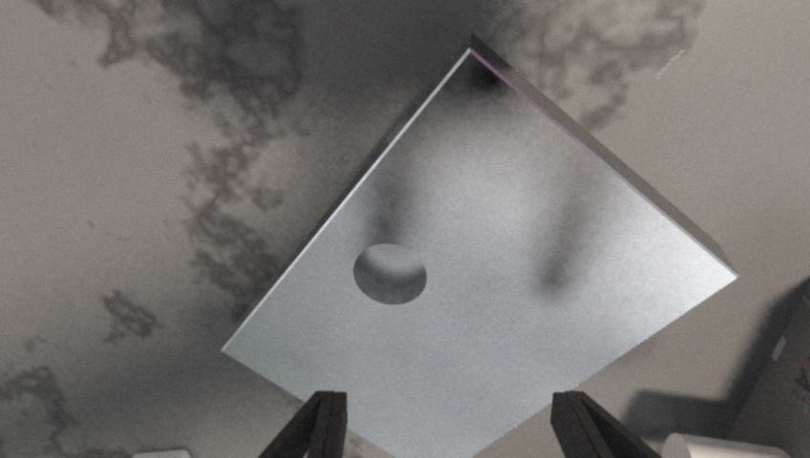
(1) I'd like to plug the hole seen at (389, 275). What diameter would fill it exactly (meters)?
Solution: 0.016 meters.
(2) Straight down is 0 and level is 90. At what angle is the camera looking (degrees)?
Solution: 32°.
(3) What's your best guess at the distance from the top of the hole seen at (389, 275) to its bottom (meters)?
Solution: 0.006 meters.
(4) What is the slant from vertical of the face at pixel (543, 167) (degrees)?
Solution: 90°.
